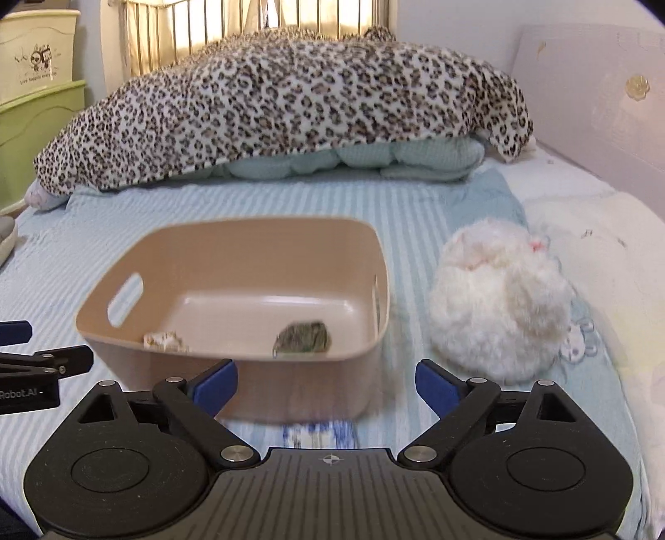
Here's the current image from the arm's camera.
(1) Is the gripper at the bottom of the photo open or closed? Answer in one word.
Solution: Open
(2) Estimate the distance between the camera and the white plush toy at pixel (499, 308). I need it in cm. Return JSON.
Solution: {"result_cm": 27.5}
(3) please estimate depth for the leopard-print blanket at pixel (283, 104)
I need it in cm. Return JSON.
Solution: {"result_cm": 61.0}
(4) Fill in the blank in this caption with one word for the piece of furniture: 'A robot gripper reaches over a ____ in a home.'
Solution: Bed
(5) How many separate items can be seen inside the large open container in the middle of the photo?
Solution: Two items
